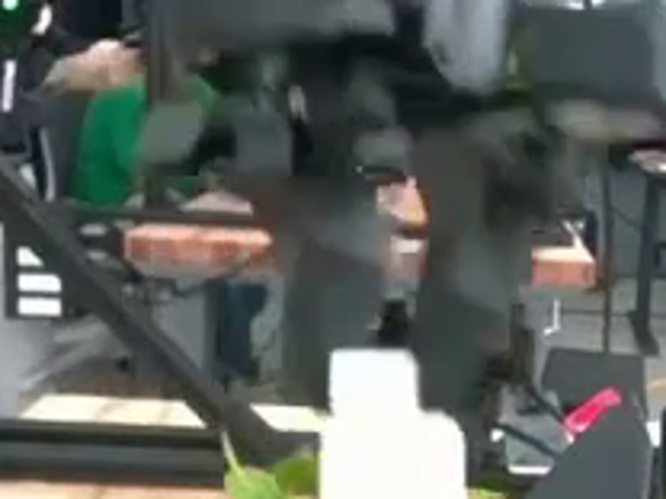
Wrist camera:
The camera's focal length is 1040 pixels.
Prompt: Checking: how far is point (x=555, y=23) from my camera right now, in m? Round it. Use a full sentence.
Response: Point (x=555, y=23) is at a depth of 0.26 metres.

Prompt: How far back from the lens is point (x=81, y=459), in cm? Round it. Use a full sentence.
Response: Seen from the camera, point (x=81, y=459) lies at a depth of 79 centimetres.

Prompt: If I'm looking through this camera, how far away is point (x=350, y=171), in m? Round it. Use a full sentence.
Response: Point (x=350, y=171) sits 0.33 metres from the camera.

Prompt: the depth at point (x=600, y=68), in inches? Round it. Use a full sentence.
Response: From the viewpoint of this photo, point (x=600, y=68) is 10 inches away.

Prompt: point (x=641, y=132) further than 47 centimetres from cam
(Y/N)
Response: N

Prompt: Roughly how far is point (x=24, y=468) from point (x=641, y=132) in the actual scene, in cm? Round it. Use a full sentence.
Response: A straight line from point (x=24, y=468) to point (x=641, y=132) would be 62 centimetres long.

